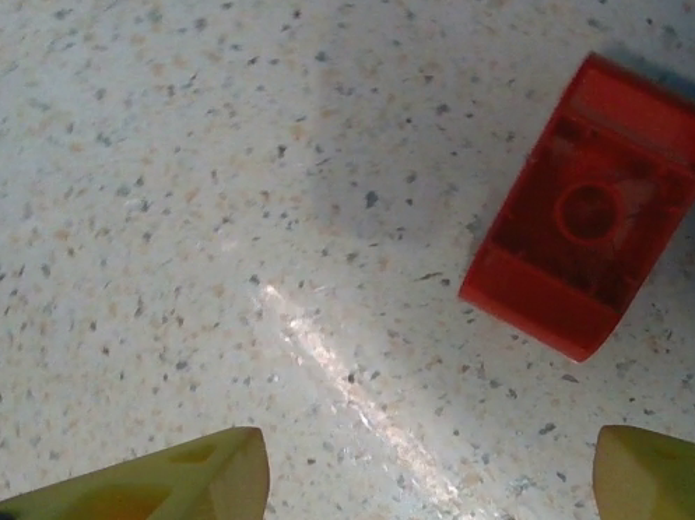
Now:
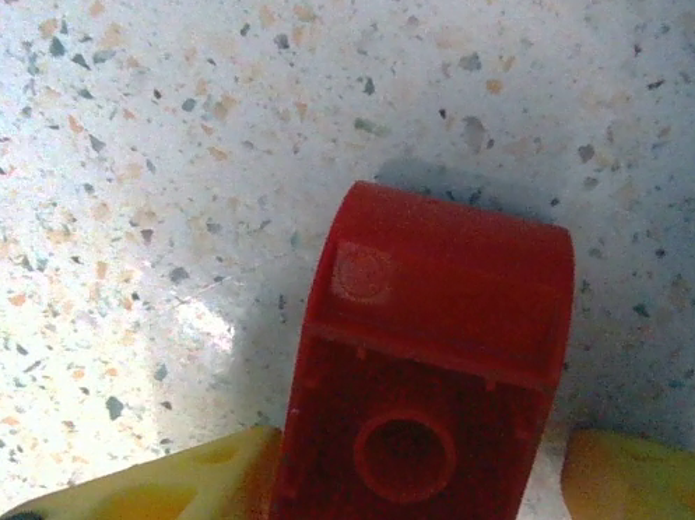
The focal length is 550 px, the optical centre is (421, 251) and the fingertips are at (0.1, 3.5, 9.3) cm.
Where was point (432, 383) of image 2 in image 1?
[621, 169]
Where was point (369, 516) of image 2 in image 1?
[549, 260]
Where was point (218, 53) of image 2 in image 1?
out of view
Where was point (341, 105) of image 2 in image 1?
[581, 7]
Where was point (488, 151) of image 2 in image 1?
[676, 50]
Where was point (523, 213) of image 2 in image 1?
[693, 94]
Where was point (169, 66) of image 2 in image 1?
out of view
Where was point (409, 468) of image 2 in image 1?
[587, 227]
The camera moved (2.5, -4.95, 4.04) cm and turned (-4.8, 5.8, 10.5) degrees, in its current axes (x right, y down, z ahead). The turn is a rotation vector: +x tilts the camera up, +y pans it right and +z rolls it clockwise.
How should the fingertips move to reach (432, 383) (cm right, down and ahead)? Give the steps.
Same point in image 1: (621, 169)
Lens distortion: small
Without the rotation = (621, 169) rotated by (4.8, -5.8, -10.5) degrees = (541, 95)
Parallax in y = 95 − 383 = -288 px
Pixels from centre = 95 − 251 = -156 px
Depth = (focal length × move down − pixels from centre × move ahead) / parallax = (550 × (-4.95) − (-156) × 4.04) / (-288) = (-2722.5 − (-630.24)) / (-288) = -2092.26 / (-288) = 7.3 cm
Right of the camera = (x − centre x) × depth / focal length = (432 − 421) × 7.3 / 550 = 0.1 cm
Down from the camera = (y − centre y) × depth / focal length = (383 − 251) × 7.3 / 550 = 1.8 cm
From the fingertips = (right, down, depth) − fingertips = (0.1, 1.8, 7.3) − (0.1, 3.5, 9.3) = (0.0, -1.7, -2.0) cm
Is that point where the fingertips would close? no
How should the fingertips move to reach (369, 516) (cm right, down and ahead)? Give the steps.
Same point in image 1: (549, 260)
Lens distortion: small
Without the rotation = (549, 260) rotated by (4.8, -5.8, -10.5) degrees = (487, 196)
Parallax in y = 196 − 516 = -320 px
Pixels from centre = 196 − 251 = -55 px
Depth = (focal length × move down − pixels from centre × move ahead) / parallax = (550 × (-4.95) − (-55) × 4.04) / (-320) = (-2722.5 − (-222.2)) / (-320) = -2500.3 / (-320) = 7.8 cm
Right of the camera = (x − centre x) × depth / focal length = (369 − 421) × 7.8 / 550 = -0.7 cm
Down from the camera = (y − centre y) × depth / focal length = (516 − 251) × 7.8 / 550 = 3.8 cm
From the fingertips = (right, down, depth) − fingertips = (-0.7, 3.8, 7.8) − (0.1, 3.5, 9.3) = (-0.8, 0.3, -1.5) cm
Is that point where the fingertips would close? yes
